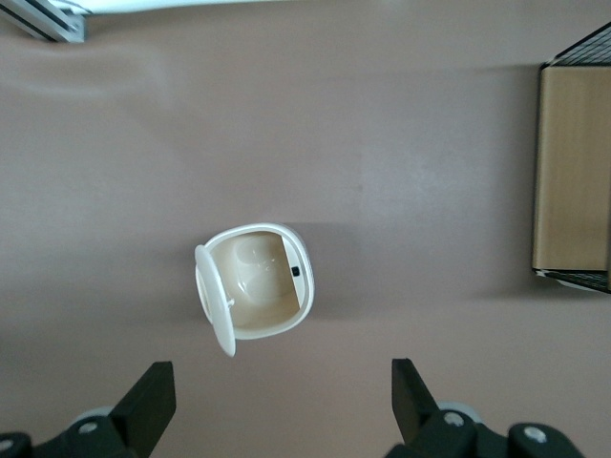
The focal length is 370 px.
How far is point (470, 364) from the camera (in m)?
0.559
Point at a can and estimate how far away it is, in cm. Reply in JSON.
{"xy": [269, 289], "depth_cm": 53.0}
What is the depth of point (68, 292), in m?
0.564
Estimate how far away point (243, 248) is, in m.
0.522
